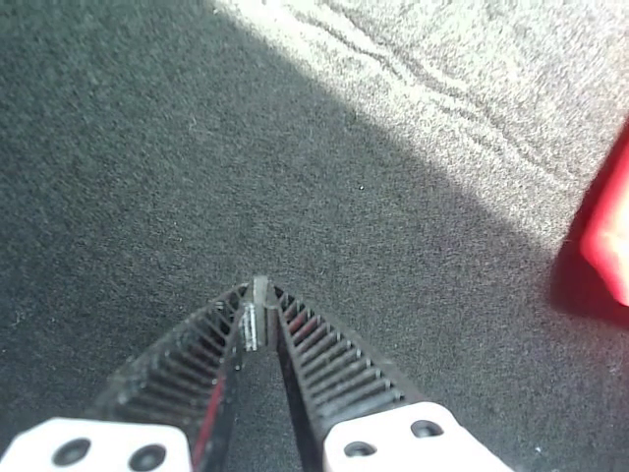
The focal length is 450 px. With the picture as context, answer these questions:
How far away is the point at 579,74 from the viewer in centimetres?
18.5

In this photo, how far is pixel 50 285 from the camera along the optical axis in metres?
0.20

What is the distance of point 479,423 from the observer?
0.22m

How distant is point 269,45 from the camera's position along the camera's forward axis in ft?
0.58

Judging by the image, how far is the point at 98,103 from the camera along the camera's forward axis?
181mm

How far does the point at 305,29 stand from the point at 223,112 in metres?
0.05

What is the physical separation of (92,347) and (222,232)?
83 millimetres

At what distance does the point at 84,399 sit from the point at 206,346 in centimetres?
15.2

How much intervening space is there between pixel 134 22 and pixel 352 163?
0.10 m

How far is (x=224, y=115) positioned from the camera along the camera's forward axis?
183 millimetres

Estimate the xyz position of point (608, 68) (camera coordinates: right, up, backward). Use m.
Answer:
(0.126, 0.067, -0.185)

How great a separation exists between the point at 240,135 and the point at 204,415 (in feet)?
0.42

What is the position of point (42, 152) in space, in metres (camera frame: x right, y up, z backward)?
(-0.107, 0.032, -0.185)

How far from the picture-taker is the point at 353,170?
19.1 centimetres

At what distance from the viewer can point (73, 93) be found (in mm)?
179

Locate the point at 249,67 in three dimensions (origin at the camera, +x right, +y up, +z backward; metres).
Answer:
(-0.022, 0.065, -0.179)

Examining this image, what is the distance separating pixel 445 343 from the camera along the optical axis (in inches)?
8.38

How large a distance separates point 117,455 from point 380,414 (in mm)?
44
